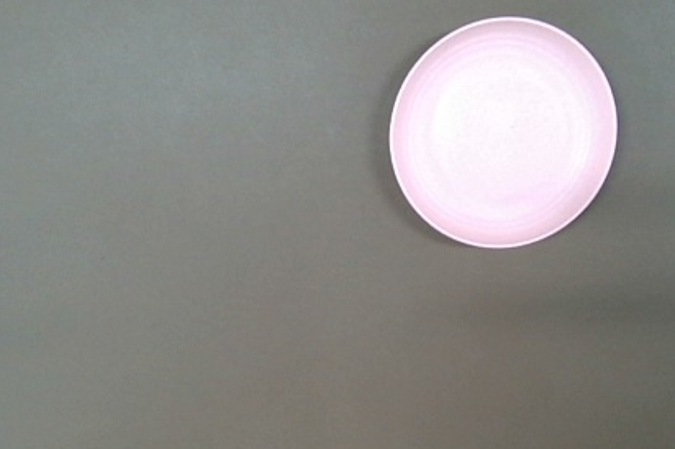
Would the left arm have the shorter reach to the pink plate at x=505, y=112, if arms stood at the photo's left and right edges? Format: JSON
=> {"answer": "no"}
If I poke the pink plate at x=505, y=112 on its right side, will it slide toward the centre of the photo? Format: JSON
=> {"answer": "yes"}
